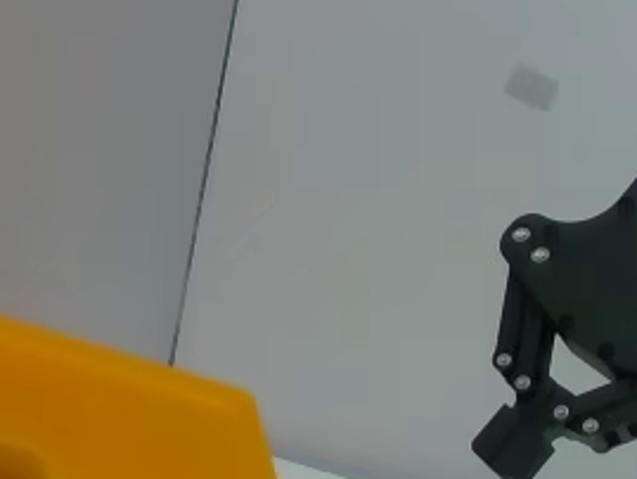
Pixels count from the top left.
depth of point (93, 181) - 0.823m
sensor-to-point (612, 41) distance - 0.876m
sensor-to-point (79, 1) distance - 0.766m
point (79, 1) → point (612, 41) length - 0.321m
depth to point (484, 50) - 0.899m
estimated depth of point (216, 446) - 0.571m
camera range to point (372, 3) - 0.918m
